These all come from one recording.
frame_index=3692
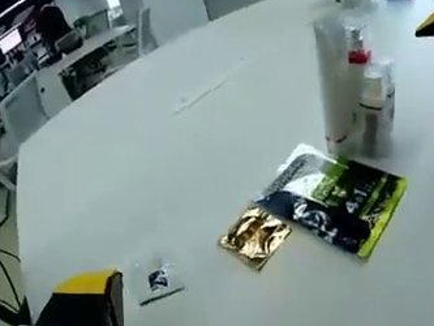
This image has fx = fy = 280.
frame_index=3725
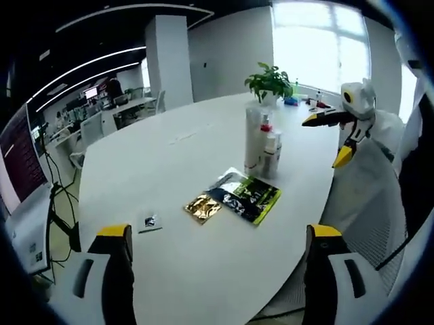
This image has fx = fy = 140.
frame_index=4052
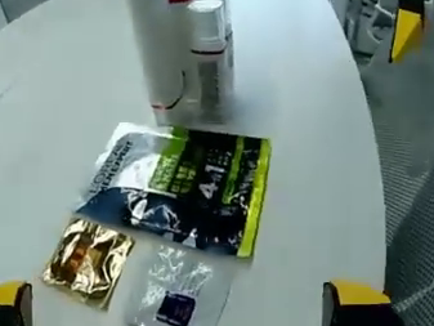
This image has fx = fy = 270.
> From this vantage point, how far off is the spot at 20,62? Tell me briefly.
Roughly 17.7 inches from the viewpoint.
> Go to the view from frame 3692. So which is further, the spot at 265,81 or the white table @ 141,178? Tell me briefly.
Probably the spot at 265,81.
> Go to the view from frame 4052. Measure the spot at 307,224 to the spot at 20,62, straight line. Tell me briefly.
Approximately 24.0 inches.
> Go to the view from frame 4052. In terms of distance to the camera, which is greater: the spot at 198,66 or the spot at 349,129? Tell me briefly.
Probably the spot at 349,129.
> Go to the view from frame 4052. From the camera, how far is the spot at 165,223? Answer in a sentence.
Its depth is about 8.0 inches.
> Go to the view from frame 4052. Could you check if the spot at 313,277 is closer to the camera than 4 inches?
No.
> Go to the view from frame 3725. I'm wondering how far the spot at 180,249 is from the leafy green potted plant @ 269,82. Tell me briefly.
About 43.2 inches, straight-line.
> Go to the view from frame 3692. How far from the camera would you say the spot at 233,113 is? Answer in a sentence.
It's roughly 19.8 inches from the lens.
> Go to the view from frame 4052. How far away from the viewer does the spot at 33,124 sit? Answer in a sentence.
Its depth is about 11.7 inches.
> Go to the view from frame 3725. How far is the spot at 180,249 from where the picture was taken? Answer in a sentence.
It's roughly 8.9 inches from the lens.
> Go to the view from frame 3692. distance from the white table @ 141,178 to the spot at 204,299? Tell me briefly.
Approximately 9.7 inches.
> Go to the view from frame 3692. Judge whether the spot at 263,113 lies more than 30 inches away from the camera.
No.
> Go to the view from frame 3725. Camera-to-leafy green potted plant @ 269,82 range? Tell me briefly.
About 35.3 inches from the camera.
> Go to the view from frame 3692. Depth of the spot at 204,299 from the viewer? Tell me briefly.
Approximately 10.5 inches.
